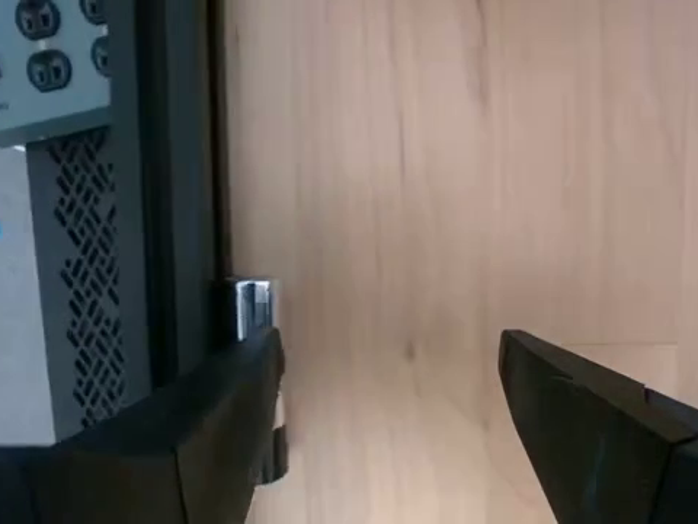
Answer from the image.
[request] Which word wrongly describes where the power strip at column 34, row 60 is relative to the black rail at column 185, row 191, right or left?
[reply] right
[request] Going to the power strip at column 34, row 60 after the black rail at column 185, row 191, would the gripper head right or left?
[reply] left
